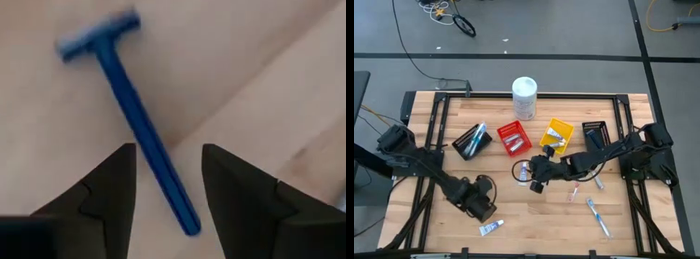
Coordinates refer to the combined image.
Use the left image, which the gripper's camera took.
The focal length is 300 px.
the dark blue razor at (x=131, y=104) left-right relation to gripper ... Left.
